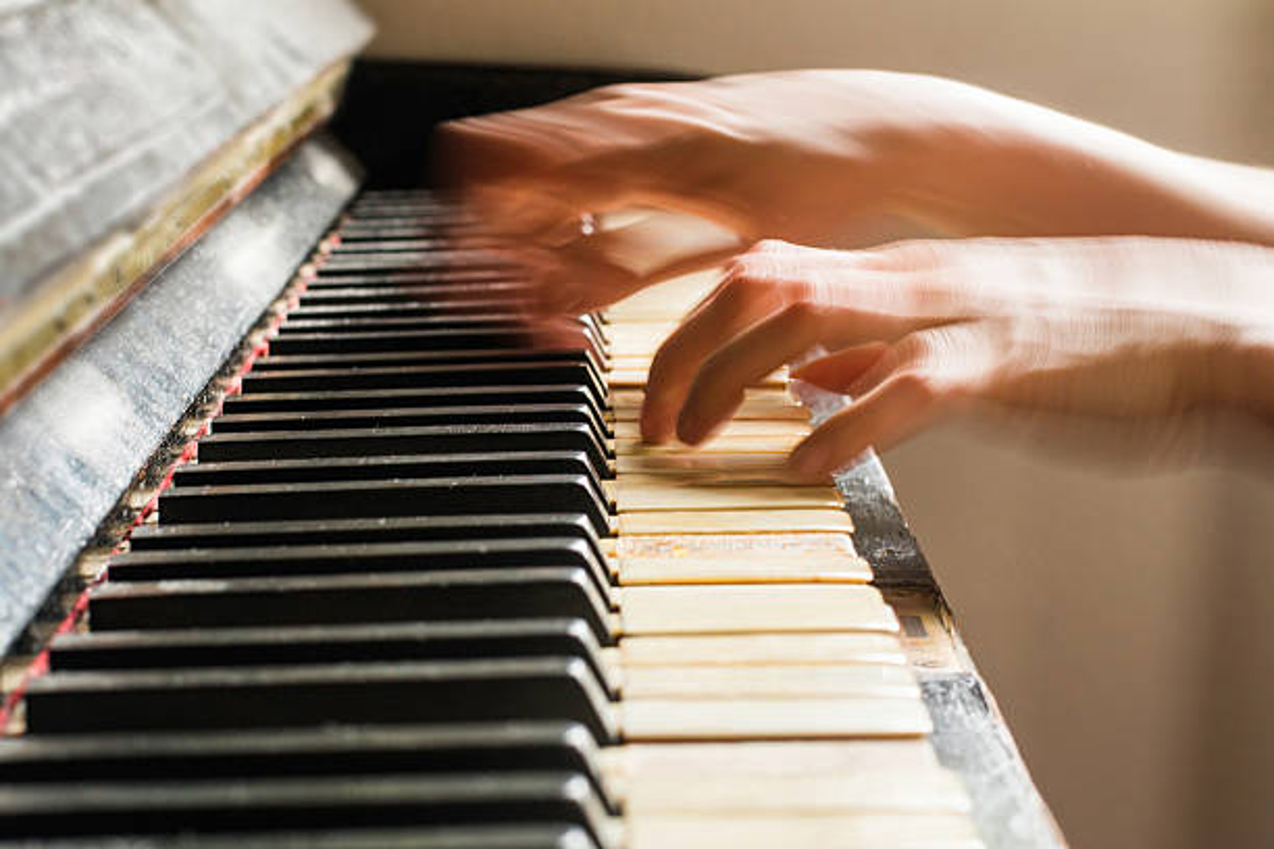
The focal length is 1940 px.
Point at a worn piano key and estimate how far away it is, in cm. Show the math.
Position in the image: (323, 698)
Edges: (28, 702), (602, 689)
Size in pixels = sqrt((602 - 28)^2 + (702 - 689)^2) = 574 px
Physical size ≈ 9.3 cm
Distance from the camera = focal length * physical size / size in pixels = 1940 * 9.3 / 574 = 31.4 cm
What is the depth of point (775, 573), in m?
0.367
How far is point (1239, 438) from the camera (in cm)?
42.9
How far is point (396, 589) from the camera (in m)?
0.338
